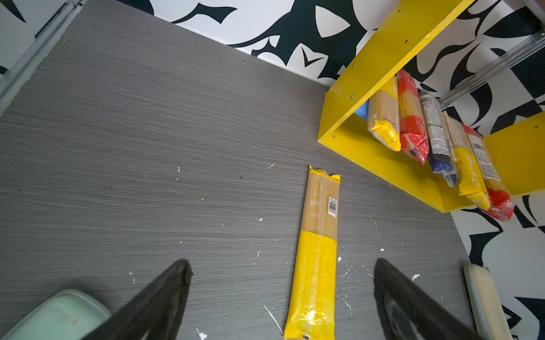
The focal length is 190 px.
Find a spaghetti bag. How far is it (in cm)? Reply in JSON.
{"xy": [472, 188], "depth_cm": 42.5}
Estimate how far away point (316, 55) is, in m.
0.61
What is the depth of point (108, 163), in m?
0.31
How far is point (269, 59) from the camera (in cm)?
61.7
